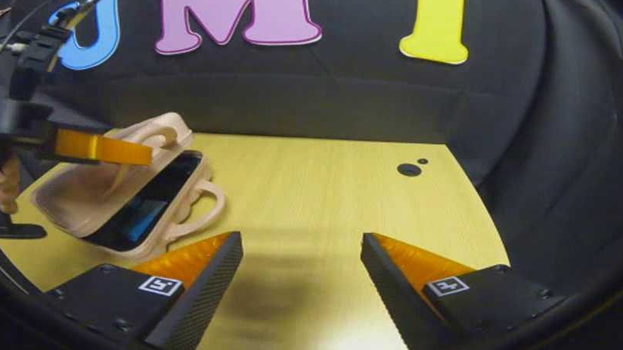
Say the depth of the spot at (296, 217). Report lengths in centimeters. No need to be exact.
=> 42 cm
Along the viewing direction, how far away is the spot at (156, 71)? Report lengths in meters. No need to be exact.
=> 0.47 m
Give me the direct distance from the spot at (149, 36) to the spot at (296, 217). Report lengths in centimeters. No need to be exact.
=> 56 cm
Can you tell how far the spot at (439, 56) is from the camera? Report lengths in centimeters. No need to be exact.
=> 42 cm
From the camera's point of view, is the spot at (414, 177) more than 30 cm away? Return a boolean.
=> true
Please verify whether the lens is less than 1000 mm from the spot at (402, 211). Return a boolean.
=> true
